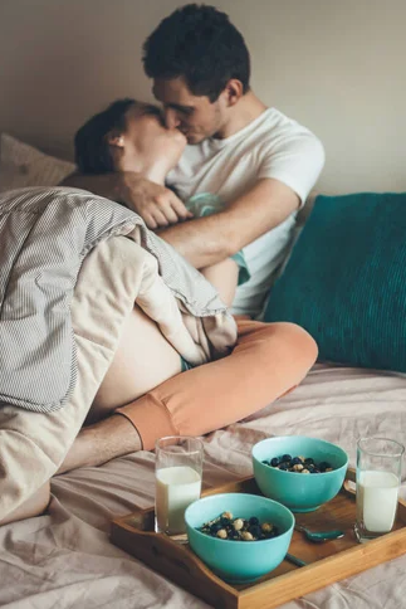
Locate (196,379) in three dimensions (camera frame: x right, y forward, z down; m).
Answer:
(-0.01, 1.58, 0.15)

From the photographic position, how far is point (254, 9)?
101 inches

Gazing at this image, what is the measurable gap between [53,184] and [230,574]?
1798 mm

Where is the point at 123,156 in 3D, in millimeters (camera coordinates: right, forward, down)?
(-223, 2246, -416)

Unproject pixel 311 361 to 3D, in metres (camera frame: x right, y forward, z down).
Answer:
(0.24, 1.79, 0.13)

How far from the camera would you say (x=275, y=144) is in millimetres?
2261

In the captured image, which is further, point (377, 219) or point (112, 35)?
point (112, 35)

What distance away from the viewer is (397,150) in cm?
236

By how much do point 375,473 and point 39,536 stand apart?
1.62 feet

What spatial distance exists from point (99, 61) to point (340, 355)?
1584mm

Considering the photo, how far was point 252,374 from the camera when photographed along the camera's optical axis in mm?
1632

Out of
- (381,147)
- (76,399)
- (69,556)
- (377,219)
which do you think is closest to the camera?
(69,556)

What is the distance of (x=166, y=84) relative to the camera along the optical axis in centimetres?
229

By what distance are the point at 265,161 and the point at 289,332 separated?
62 centimetres

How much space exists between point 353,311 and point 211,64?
832 millimetres

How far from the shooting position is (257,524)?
102 cm

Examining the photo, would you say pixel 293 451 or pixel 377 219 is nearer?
pixel 293 451

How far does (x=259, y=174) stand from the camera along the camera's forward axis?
86.9 inches

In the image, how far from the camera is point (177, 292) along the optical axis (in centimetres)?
158

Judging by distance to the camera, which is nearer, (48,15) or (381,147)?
(381,147)

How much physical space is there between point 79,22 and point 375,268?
1638 mm

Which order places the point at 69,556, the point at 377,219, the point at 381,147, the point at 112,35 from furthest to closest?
the point at 112,35, the point at 381,147, the point at 377,219, the point at 69,556

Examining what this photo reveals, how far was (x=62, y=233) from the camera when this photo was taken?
1385 millimetres
